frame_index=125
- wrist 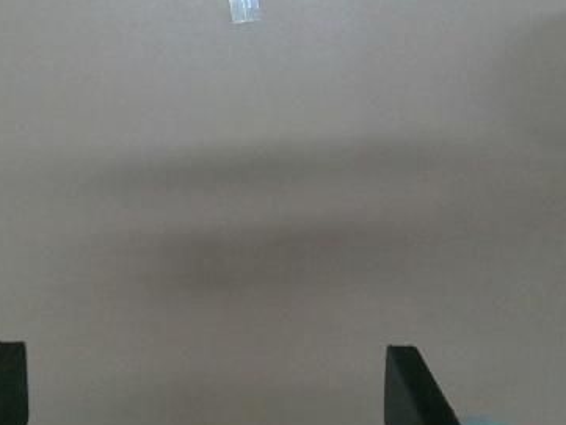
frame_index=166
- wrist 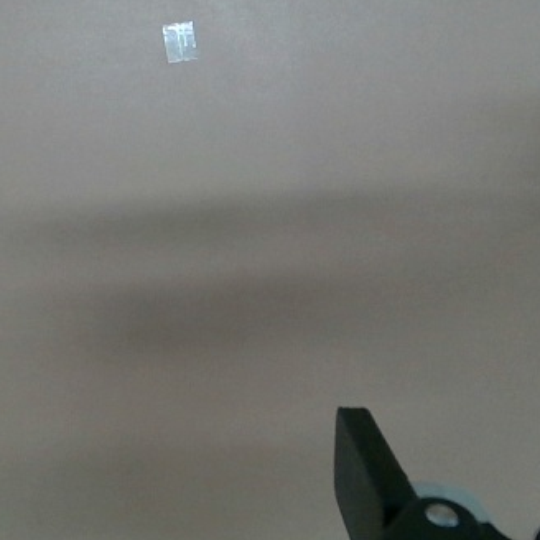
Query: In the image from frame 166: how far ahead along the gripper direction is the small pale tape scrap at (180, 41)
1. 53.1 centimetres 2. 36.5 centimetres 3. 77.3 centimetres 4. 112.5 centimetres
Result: 2
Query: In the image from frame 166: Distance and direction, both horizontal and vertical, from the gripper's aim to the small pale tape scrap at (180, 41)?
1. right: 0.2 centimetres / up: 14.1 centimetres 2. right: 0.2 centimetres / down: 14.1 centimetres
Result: 1
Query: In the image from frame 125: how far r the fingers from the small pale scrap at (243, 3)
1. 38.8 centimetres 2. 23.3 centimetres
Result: 1
